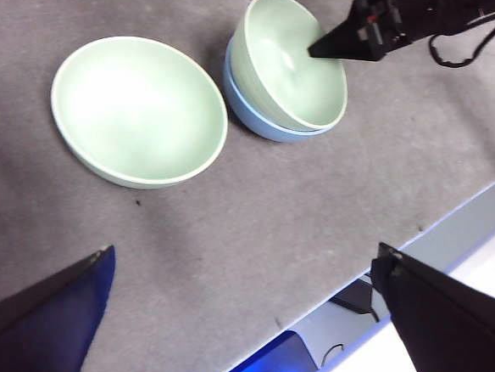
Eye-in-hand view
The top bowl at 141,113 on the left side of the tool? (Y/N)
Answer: Y
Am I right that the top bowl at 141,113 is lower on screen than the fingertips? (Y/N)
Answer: N
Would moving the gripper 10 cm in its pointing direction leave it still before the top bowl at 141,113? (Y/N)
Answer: Y
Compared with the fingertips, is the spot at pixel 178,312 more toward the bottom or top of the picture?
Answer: bottom
